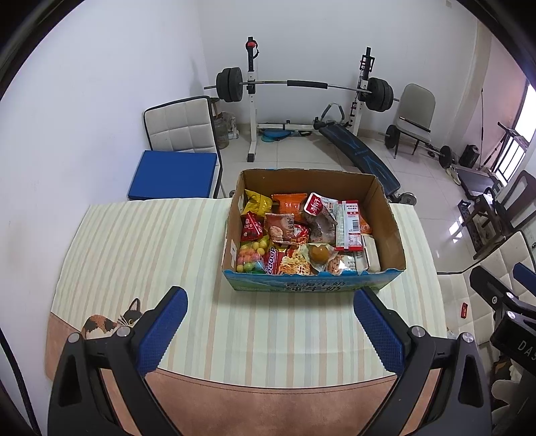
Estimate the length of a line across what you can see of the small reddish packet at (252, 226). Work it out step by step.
Real size ≈ 5.9 cm
Edge pixels: (251, 240), (254, 214)
Apparent size = √((254 − 251)² + (240 − 214)²) = 26 px
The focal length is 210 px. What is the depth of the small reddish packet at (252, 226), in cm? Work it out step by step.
Depth = focal length × real size / apparent size = 210 × 5.9 / 26 = 47.7 cm
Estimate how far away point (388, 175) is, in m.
1.48
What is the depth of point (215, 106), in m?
1.59
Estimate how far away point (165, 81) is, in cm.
96.7
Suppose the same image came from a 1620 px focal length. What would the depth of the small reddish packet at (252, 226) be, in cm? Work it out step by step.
Depth = focal length × real size / apparent size = 1620 × 5.9 / 26 = 367.6 cm
